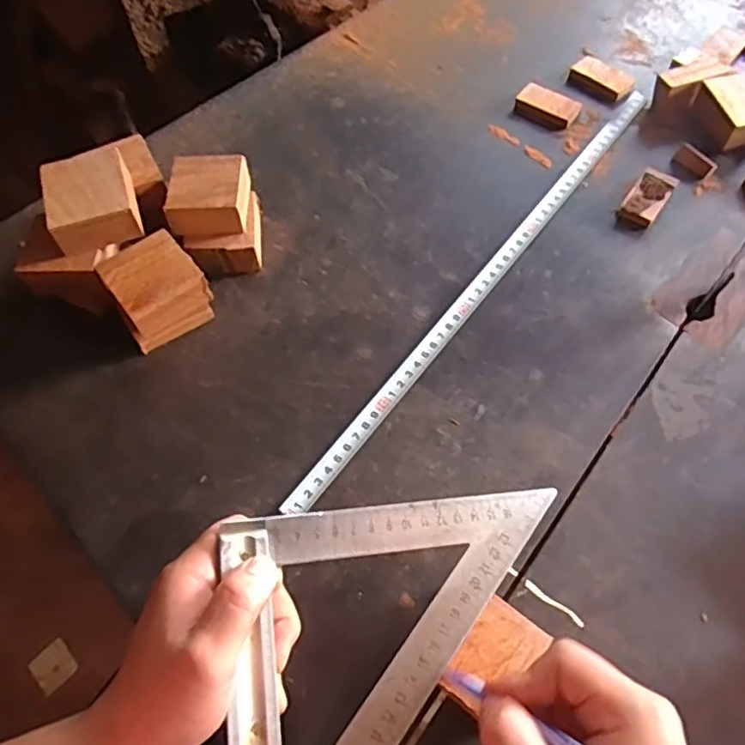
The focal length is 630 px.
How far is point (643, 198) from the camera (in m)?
0.511
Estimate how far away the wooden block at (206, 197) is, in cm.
47.5
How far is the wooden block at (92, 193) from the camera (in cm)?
43.9
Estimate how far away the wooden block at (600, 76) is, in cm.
59.2
